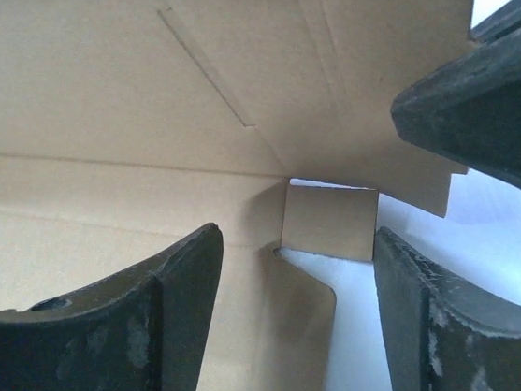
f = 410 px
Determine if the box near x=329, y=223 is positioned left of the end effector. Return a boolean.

false

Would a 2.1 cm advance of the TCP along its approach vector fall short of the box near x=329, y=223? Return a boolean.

false

